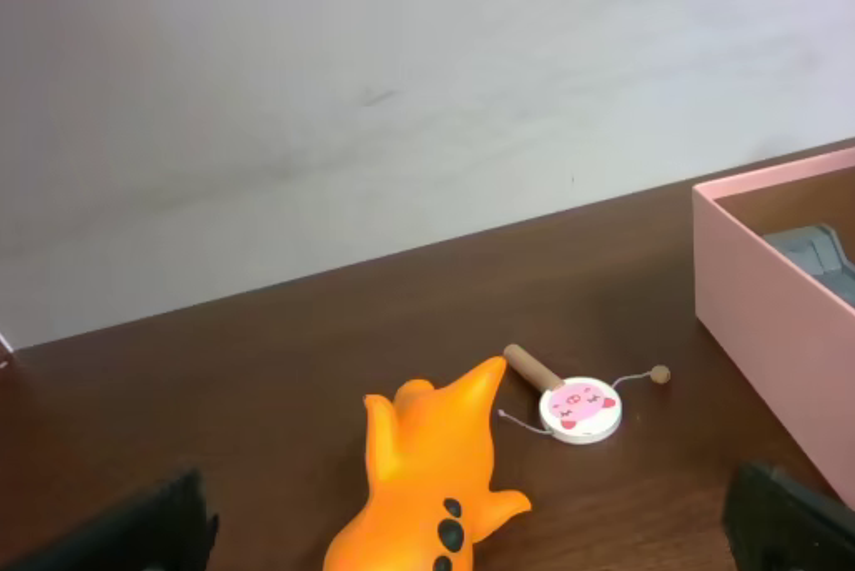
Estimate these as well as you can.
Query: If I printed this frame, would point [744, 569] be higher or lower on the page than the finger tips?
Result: Lower
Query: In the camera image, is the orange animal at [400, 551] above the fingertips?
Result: No
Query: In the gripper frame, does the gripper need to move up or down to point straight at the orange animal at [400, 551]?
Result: Down
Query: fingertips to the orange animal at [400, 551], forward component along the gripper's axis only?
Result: Approx. 3.0 inches
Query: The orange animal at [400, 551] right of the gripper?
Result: No
